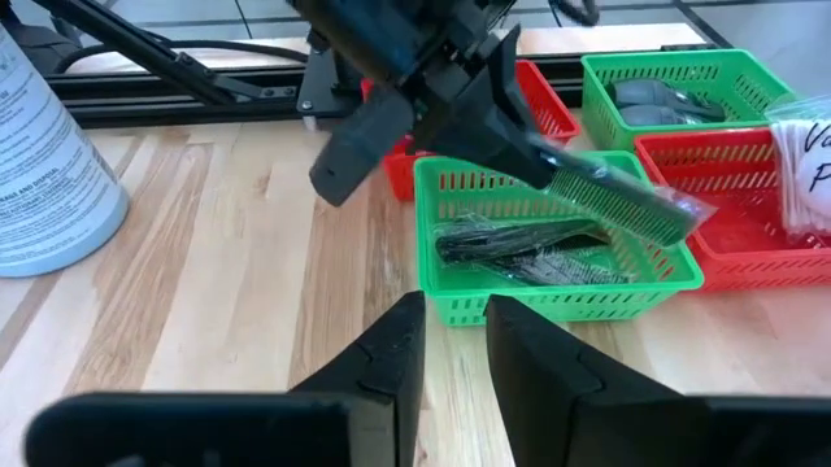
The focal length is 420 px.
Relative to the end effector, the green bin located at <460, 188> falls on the right.
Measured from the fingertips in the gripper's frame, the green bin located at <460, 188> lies 21 mm to the right, 20 mm down and 202 mm forward.
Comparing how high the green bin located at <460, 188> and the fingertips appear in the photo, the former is higher.
